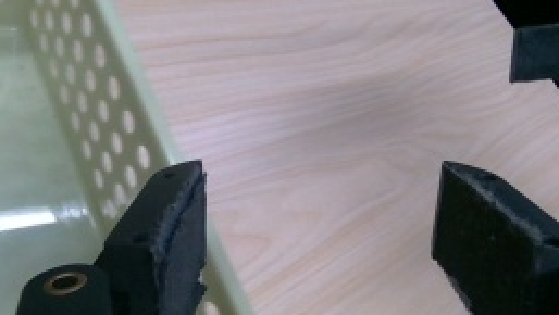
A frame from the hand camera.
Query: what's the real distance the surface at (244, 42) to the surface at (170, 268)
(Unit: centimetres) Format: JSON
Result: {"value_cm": 27.0}
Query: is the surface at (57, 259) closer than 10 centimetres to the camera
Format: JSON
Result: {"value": false}
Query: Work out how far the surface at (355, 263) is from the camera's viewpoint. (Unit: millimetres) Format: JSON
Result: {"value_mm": 282}
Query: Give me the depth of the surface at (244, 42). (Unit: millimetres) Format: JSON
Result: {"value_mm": 327}
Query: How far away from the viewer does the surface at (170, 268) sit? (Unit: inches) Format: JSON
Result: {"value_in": 3.0}
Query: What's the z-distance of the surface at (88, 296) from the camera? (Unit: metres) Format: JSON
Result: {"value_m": 0.062}
